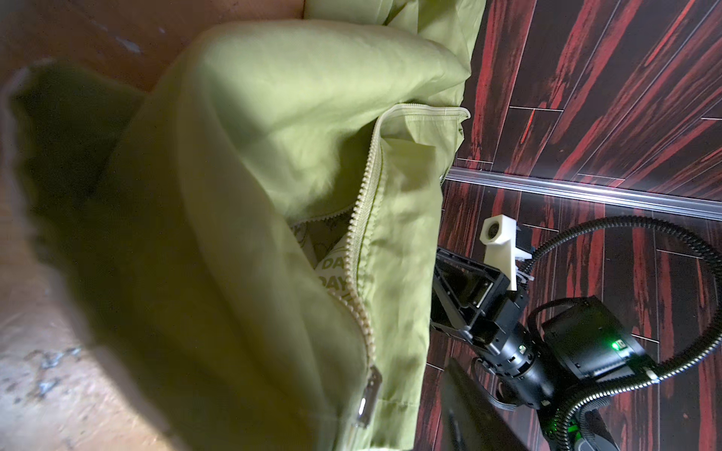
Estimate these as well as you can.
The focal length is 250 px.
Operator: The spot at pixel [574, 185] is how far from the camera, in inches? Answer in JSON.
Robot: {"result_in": 30.1}
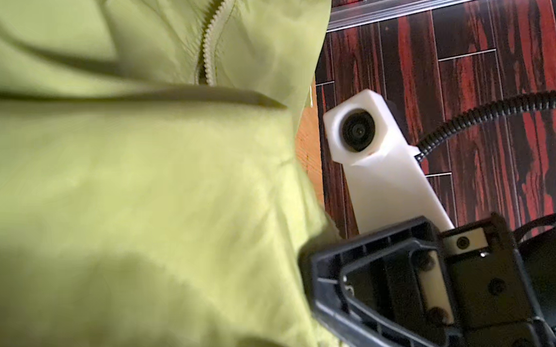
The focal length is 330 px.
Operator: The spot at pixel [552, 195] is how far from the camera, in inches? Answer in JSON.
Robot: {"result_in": 22.8}
